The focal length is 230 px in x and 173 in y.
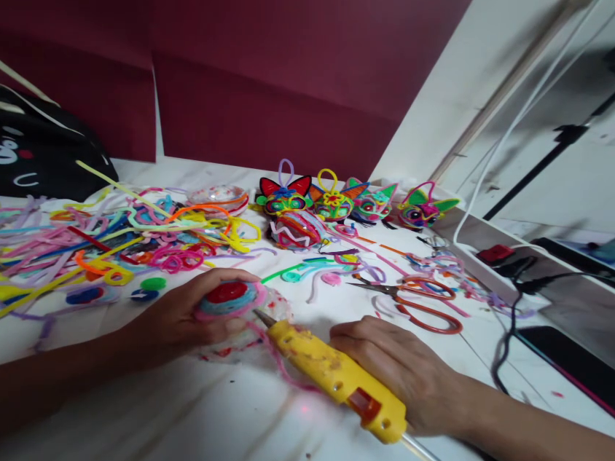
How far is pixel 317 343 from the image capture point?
6.20 inches

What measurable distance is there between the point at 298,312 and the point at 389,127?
557 millimetres

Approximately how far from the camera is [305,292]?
0.311 m

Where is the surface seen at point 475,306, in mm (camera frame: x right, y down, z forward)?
(253, 155, 364)

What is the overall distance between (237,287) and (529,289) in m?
0.442

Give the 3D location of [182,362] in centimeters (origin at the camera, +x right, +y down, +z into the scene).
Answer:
(-11.1, 15.5, 18.1)

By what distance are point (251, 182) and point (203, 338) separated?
46.3 centimetres

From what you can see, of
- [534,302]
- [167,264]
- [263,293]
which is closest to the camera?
[263,293]

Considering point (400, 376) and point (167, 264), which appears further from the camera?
point (167, 264)

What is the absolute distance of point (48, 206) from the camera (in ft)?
1.140

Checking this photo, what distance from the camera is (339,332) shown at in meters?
0.181

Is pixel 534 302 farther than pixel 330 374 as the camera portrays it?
Yes

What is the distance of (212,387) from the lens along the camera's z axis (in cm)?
17.8

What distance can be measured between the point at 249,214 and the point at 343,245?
217 mm

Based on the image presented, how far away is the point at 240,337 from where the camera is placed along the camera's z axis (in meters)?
0.165

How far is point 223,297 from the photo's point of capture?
18.4 cm

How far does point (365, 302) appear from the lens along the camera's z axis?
1.052 ft

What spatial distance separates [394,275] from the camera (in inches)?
15.49

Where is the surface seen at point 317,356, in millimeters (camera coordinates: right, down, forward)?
(7, 112, 146)

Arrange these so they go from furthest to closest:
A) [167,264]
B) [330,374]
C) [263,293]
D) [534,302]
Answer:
[534,302] > [167,264] > [263,293] > [330,374]

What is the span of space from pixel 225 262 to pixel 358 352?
9.40 inches

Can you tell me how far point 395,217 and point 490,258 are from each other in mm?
254

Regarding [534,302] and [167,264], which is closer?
[167,264]
